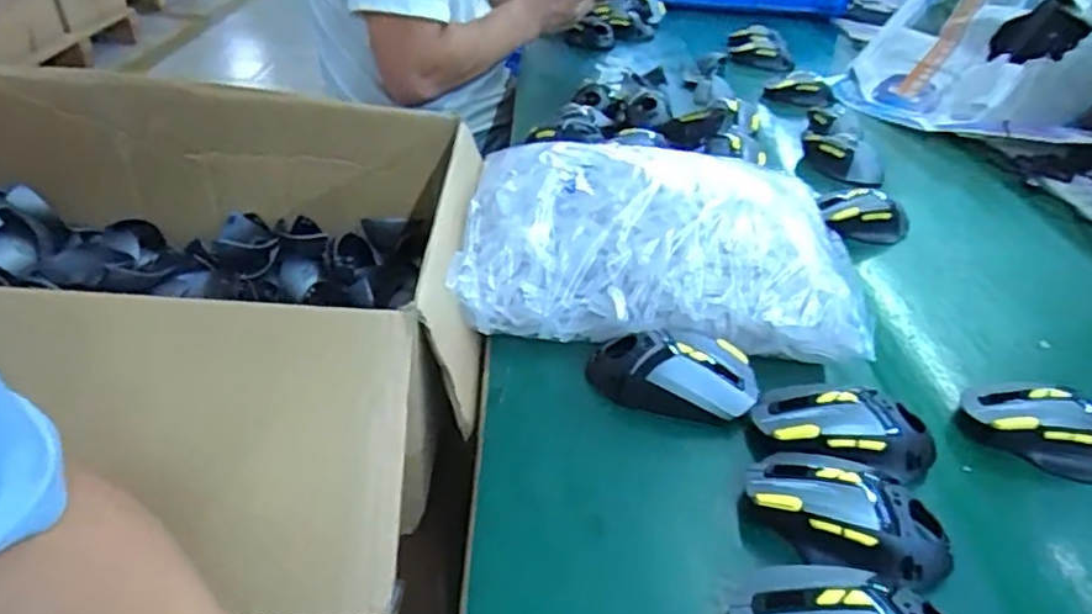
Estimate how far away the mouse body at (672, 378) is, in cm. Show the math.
Edges: (588, 361), (759, 392)
Real span ≈ 12.5 cm
Apparent span = sqrt((759 - 588)^2 + (392 - 361)^2) = 174 px
Focal length ≈ 720 px
Depth = focal length * real span / apparent span = 720 * 12.5 / 174 = 51.7 cm
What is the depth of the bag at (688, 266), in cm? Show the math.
Edges: (447, 271), (868, 306)
Real span ≈ 35.2 cm
Apparent span = sqrt((868 - 447)^2 + (306 - 271)^2) = 422 px
Depth = focal length * real span / apparent span = 720 * 35.2 / 422 = 60.1 cm
